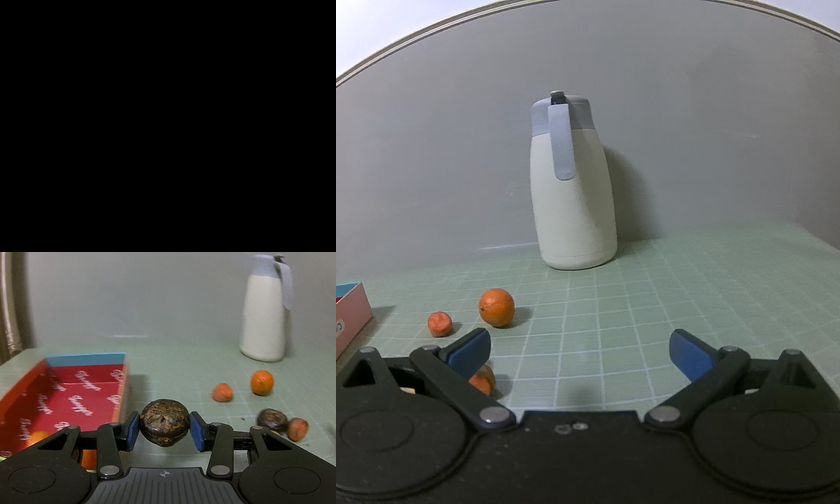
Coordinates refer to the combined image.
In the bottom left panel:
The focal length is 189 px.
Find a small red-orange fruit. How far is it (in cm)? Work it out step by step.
Location: (222, 392)
Opposite edges: (222, 382), (222, 402)
Size in pixels = 402 − 382 = 20 px
Actual size ≈ 3.1 cm
Distance from the camera = focal length × actual size ÷ size in pixels = 189 × 3.1 ÷ 20 = 29.3 cm
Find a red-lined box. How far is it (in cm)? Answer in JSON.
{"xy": [77, 398], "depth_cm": 29.2}
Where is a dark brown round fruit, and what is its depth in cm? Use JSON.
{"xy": [164, 426], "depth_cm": 13.0}
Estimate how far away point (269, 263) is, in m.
0.334
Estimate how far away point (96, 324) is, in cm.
56.2
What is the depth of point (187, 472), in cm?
6.0
